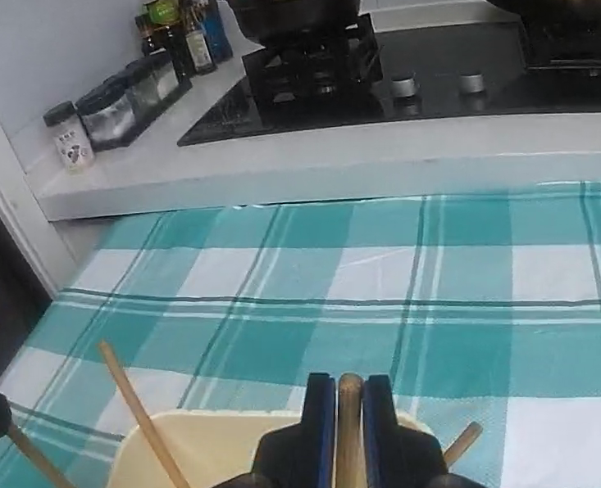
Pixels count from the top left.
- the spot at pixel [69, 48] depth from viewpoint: 786 mm
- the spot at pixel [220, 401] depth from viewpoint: 396 mm
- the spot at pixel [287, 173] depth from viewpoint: 573 mm
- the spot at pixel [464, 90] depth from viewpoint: 596 mm
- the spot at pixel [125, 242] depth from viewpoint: 640 mm
